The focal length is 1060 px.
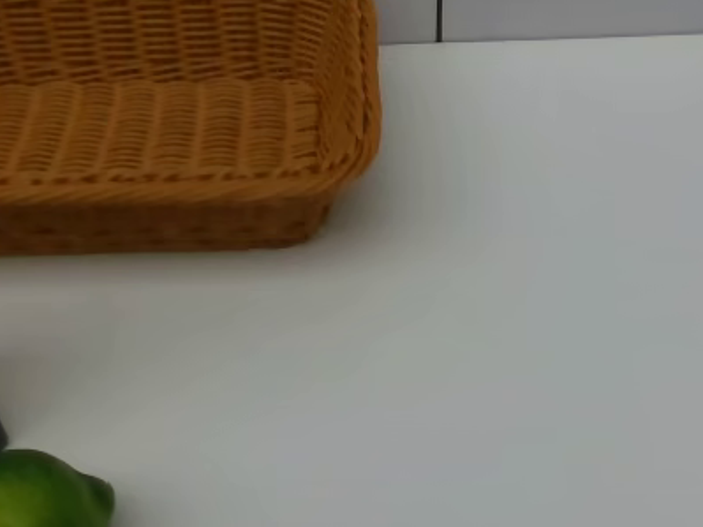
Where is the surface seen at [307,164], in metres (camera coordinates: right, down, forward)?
(-0.024, -0.054, 0.588)

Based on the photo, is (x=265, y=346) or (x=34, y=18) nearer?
(x=265, y=346)

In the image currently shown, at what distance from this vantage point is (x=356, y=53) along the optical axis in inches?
22.29

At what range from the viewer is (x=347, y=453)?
45.2 centimetres

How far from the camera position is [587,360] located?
1.584 feet

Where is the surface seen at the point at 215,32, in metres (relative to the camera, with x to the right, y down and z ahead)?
(-0.080, -0.136, 0.642)

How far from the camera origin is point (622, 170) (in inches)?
22.93

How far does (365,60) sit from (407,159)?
0.219 ft

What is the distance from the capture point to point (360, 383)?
1.575 ft

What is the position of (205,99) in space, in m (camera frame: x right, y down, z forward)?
(-0.086, -0.096, 0.640)

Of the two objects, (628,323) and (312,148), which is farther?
(312,148)

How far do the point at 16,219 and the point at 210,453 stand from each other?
14.7 centimetres

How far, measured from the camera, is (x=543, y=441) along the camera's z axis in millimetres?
451

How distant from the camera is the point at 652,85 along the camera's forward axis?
2.094 ft

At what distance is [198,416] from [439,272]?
14.2 cm

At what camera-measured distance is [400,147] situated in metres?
0.61

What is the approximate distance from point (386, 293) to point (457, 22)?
23.7 centimetres

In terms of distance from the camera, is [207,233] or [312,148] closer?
[207,233]

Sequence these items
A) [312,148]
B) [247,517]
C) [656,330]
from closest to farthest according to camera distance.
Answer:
[247,517] → [656,330] → [312,148]

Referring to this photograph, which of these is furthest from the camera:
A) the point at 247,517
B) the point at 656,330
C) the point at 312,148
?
the point at 312,148

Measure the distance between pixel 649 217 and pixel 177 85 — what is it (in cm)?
29.0

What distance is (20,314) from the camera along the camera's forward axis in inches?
20.54

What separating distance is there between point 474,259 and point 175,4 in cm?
24.0
